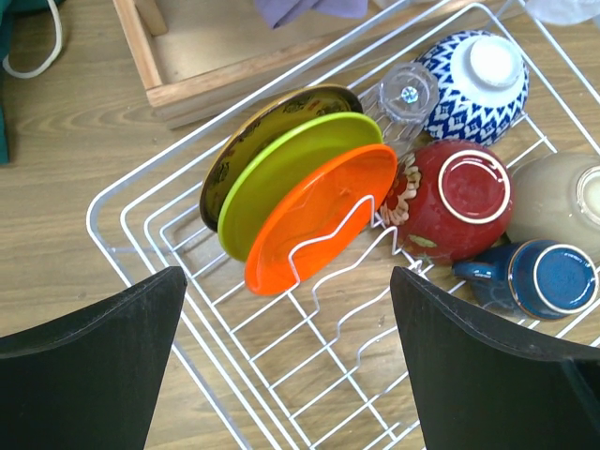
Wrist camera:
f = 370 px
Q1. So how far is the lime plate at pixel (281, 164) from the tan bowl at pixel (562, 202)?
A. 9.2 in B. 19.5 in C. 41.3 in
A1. A. 9.2 in

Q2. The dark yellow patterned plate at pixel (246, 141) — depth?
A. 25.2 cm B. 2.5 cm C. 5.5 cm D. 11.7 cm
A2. A. 25.2 cm

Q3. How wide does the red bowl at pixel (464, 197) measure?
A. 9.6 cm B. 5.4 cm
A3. A. 9.6 cm

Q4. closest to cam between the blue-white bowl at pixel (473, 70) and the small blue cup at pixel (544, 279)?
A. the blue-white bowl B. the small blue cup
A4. B. the small blue cup

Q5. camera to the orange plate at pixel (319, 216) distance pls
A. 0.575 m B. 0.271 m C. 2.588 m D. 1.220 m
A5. B. 0.271 m

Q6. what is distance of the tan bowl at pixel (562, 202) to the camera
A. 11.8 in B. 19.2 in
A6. A. 11.8 in

